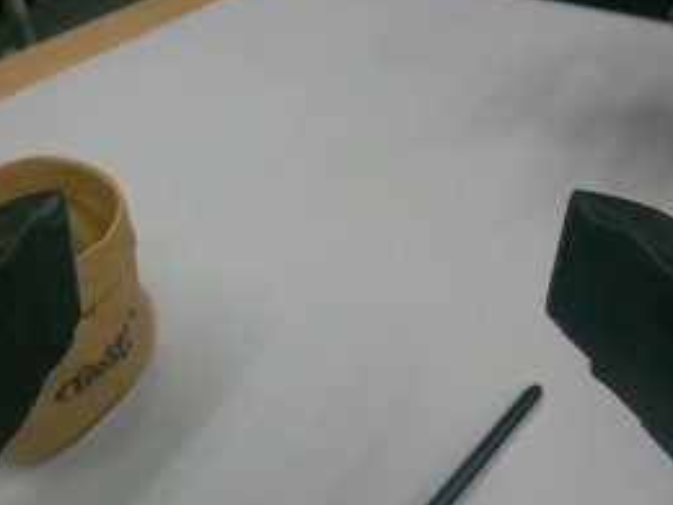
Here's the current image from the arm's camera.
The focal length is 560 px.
Prompt: Tell me the distance from the viewpoint to the spot at pixel <221, 433>.
Response: 20.8 cm

Prompt: Point to a pen. It may not be in the frame, in which case answer "None".
Response: <469, 467>

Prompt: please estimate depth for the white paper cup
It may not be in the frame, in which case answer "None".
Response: None

Prompt: What's the depth to the cup? It may not be in the frame, in which case answer "None".
Response: 18.3 cm

